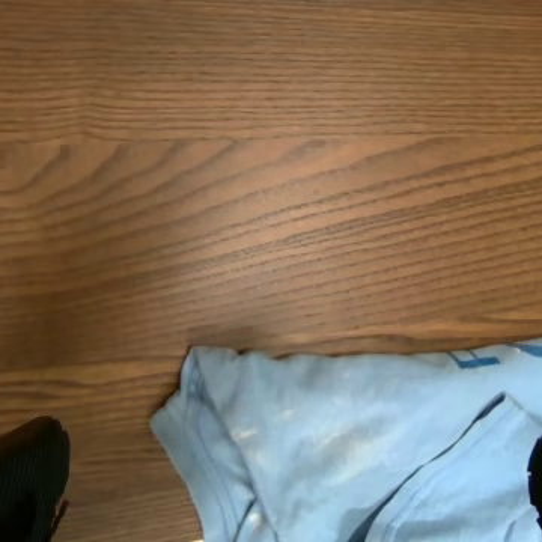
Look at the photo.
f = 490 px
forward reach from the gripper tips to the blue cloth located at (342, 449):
14.0 cm
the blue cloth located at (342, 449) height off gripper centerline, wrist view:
14.6 cm down
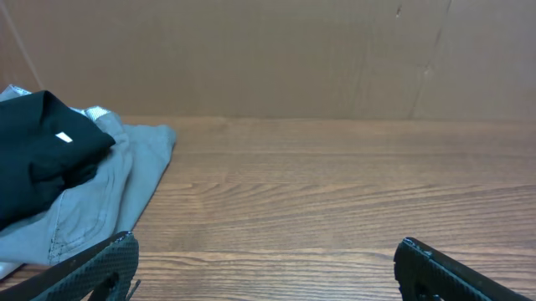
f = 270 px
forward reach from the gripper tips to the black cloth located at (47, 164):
17.6 cm
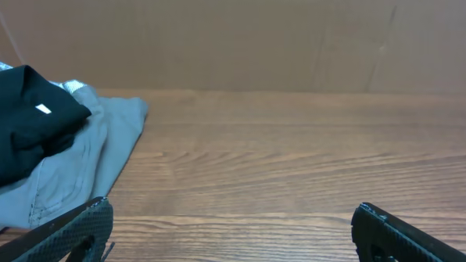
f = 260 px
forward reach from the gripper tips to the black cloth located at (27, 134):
17.7 cm
